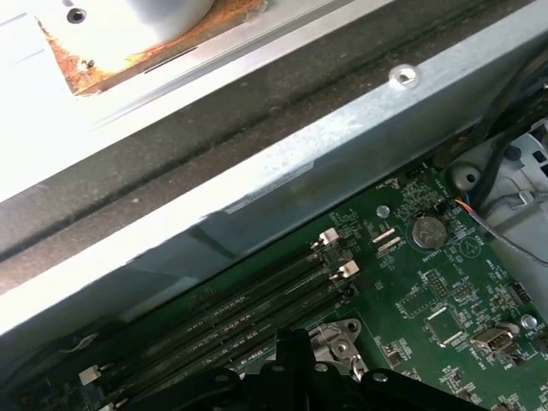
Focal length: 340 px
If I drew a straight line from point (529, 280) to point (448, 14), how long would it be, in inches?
about 8 inches
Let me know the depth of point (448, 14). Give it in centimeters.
about 6 centimeters
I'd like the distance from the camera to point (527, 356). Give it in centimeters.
about 19 centimeters
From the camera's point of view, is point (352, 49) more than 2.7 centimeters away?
yes
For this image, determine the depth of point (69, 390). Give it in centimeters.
about 18 centimeters
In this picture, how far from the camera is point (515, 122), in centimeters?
about 23 centimeters
